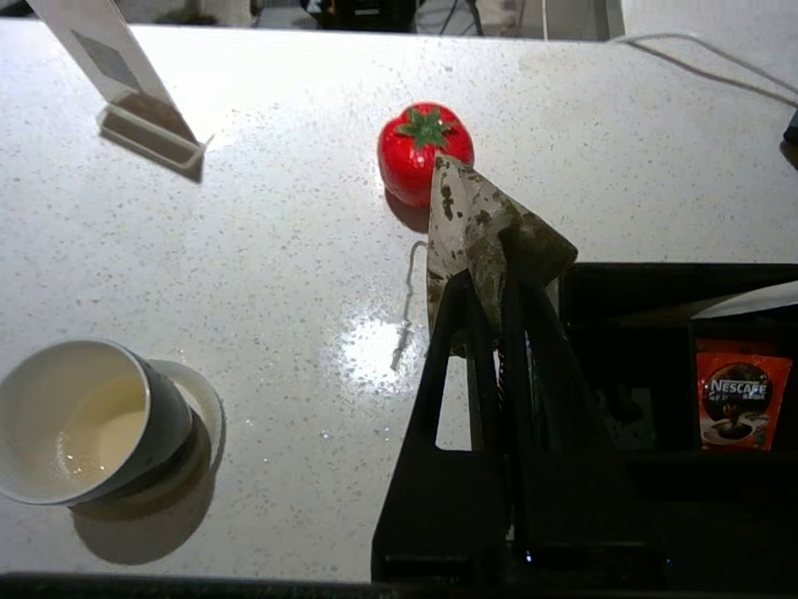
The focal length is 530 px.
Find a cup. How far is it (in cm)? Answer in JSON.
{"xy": [86, 417], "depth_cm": 34.7}
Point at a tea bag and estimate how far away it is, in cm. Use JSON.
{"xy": [481, 223], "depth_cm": 11.4}
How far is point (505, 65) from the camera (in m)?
0.512
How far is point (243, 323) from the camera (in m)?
0.413
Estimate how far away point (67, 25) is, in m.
0.385
